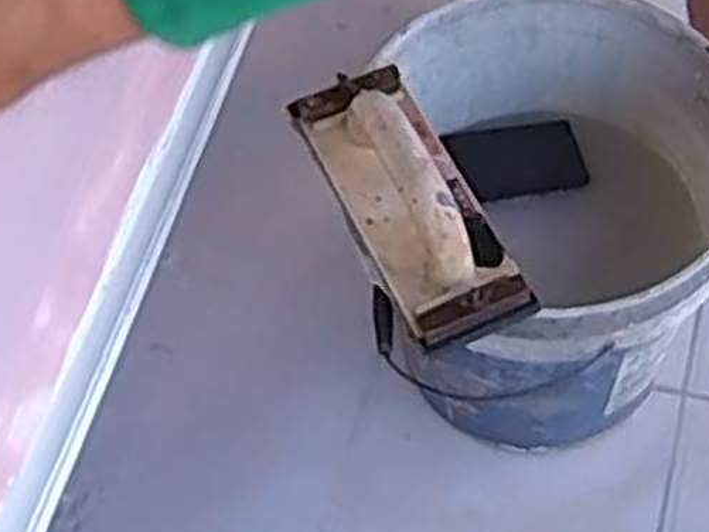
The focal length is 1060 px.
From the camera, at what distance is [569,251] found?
988mm

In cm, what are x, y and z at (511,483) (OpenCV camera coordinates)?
(15.2, 21.1, 100.9)

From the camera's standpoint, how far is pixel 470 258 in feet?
2.282

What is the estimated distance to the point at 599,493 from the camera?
99.2 cm

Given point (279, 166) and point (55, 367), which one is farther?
point (279, 166)

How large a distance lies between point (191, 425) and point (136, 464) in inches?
2.69

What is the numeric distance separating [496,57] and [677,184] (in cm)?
20.5

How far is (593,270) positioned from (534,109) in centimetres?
16.0

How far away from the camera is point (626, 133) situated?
3.203 ft

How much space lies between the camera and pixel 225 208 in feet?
3.941

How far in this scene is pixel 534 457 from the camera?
1.017 m

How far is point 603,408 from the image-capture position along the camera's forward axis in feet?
2.995

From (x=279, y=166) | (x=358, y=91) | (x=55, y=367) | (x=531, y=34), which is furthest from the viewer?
(x=279, y=166)

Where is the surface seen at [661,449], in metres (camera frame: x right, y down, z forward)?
(0.300, 0.180, 1.003)

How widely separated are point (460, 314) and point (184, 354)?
0.520 metres

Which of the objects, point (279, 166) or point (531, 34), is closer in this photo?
point (531, 34)

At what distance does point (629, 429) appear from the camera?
1018mm

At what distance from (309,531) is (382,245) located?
38.6cm

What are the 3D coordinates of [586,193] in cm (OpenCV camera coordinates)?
(21.8, -6.9, 98.2)

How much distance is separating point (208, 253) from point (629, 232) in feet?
1.517

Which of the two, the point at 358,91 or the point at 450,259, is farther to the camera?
the point at 358,91

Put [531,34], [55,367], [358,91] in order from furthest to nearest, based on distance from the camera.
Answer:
[531,34] → [358,91] → [55,367]

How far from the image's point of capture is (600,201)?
3.213ft
